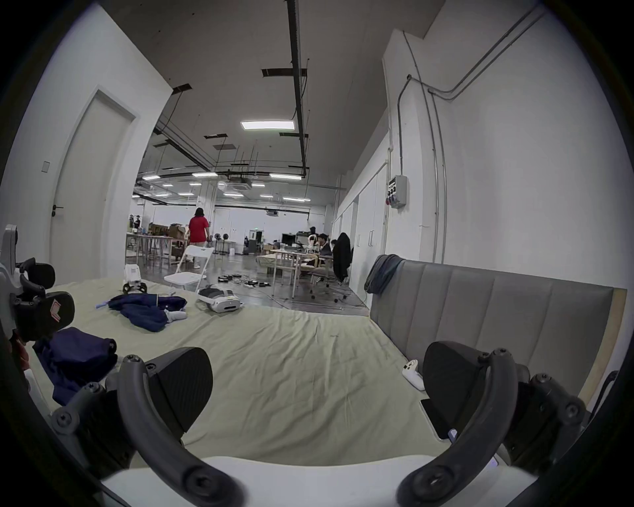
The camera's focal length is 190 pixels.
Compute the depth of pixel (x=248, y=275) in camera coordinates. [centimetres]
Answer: 433.7cm.
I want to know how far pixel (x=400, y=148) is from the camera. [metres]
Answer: 2.151m.
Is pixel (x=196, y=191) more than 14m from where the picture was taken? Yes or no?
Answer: No.
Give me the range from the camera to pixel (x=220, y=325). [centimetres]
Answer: 71.2cm.
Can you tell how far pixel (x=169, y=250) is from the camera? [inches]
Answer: 157.0in.
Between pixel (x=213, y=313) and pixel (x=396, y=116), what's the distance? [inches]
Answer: 130.5in.
